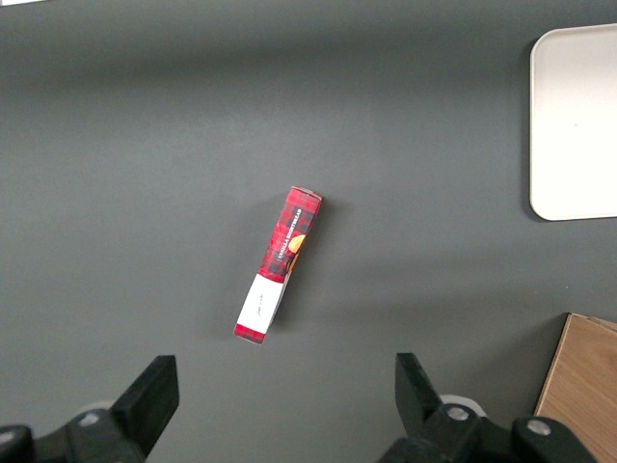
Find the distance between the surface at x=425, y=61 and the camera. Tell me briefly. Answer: It's roughly 52.4 centimetres from the lens.
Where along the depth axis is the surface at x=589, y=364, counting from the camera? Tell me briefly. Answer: About 50.3 centimetres from the camera.
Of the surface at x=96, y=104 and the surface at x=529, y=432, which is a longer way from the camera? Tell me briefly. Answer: The surface at x=96, y=104 is deeper.
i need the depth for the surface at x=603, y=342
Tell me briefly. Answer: 48.7 centimetres from the camera.
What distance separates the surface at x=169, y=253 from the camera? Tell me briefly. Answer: Looks like 56.9 centimetres.
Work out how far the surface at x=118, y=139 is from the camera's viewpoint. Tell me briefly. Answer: Roughly 55.1 centimetres from the viewpoint.
